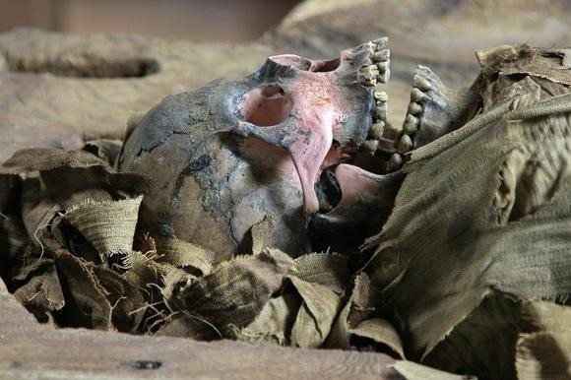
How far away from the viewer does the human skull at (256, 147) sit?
818 millimeters.
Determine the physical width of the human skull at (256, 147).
125 millimeters.
